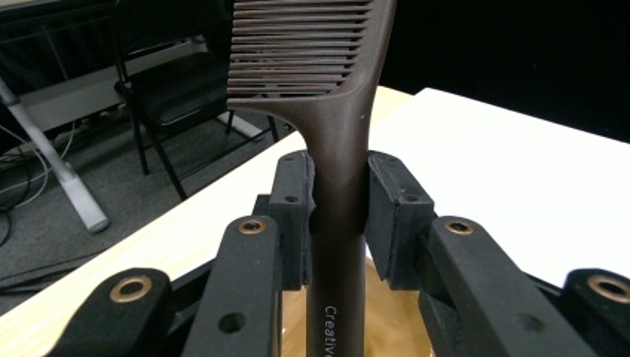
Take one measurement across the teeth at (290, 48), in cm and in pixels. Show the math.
True size ≈ 3.9 cm
Edge pixels: (232, 48), (357, 48)
Size in the image = 357 − 232 = 125 px
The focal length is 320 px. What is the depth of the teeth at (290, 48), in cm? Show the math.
Depth = focal length × true size / size in the image = 320 × 3.9 / 125 = 10.0 cm
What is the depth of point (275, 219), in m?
0.079
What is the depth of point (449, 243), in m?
0.068
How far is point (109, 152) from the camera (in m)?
1.541
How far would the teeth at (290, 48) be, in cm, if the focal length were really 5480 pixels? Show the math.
Depth = focal length × true size / size in the image = 5480 × 3.9 / 125 = 171.0 cm
